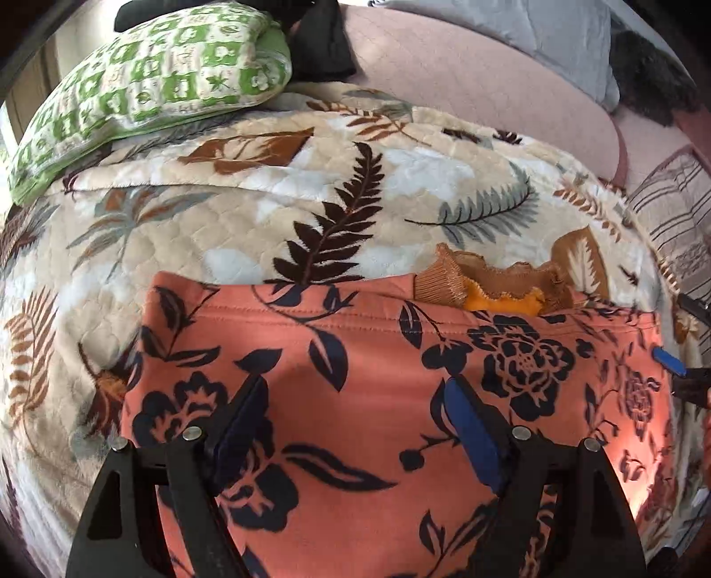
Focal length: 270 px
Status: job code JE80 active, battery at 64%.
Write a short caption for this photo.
Gripper fingers over floral fabric on a bed

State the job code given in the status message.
The job code is JE80.

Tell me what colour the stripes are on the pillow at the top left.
That pillow isn't striped; it has a green and white checked pattern.

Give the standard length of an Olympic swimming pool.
An Olympic swimming pool is 50 metres long.

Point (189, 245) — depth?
177 millimetres

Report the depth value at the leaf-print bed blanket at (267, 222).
198 millimetres

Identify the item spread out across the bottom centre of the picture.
It is a piece of coral-coloured fabric, seemingly a garment, with a dark floral print.

